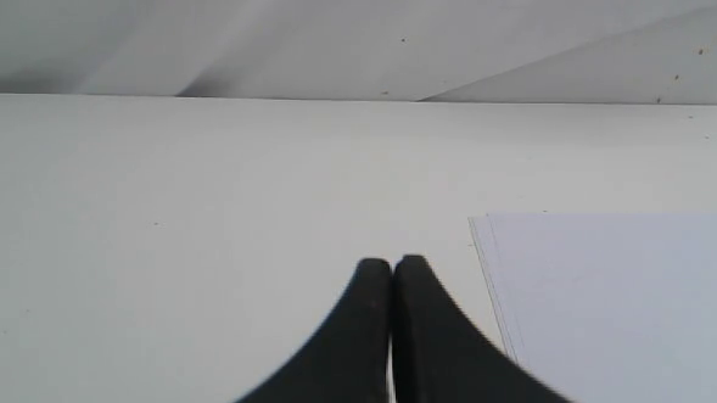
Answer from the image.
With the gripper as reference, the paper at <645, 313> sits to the right.
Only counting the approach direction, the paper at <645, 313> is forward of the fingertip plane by 24.7 cm.
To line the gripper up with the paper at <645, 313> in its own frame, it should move 17.3 cm to the right and 16.6 cm down.
